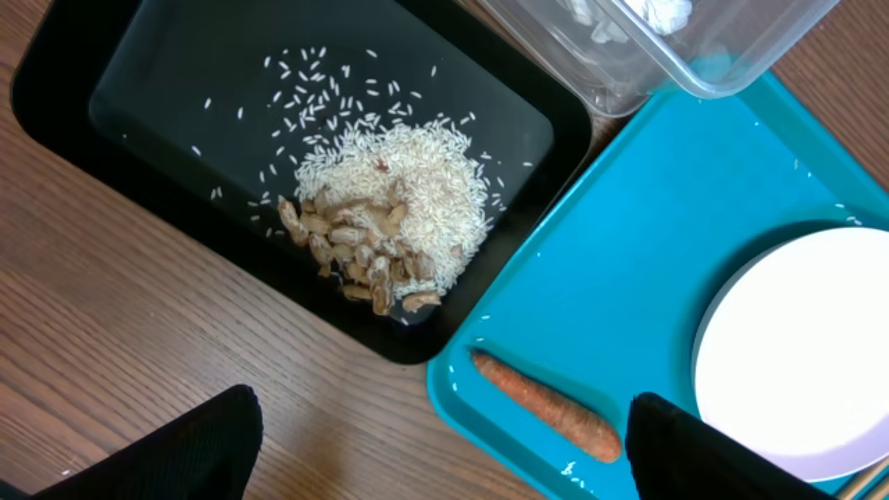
If the gripper swept sideways toward the carrot seen at (546, 404), which of its sides, left or right, would the gripper reach last, as seen from the camera? right
If the gripper's shell got scuffed by the carrot seen at (546, 404), which side, right or left in the camera's view, would the scuff most likely be on? right
From which side should air be blown at the teal tray seen at (627, 238) to move it away from the photo's middle, left or right? left
